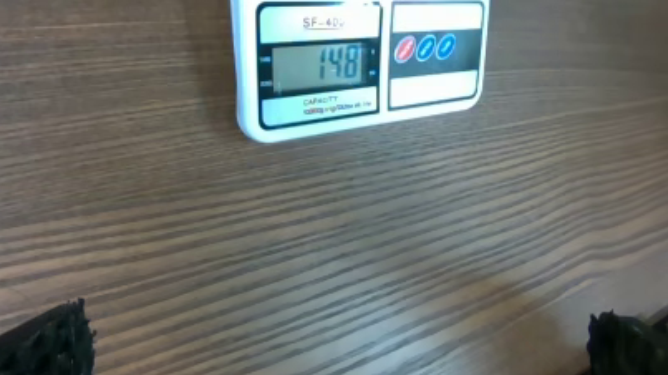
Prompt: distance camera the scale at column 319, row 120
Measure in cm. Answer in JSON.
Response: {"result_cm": 25.3}

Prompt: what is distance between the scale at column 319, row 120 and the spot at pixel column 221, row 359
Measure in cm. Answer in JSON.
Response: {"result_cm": 12.4}

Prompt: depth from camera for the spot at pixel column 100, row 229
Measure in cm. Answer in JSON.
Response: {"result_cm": 22.3}

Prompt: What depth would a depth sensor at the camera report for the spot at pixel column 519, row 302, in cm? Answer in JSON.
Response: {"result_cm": 39.2}

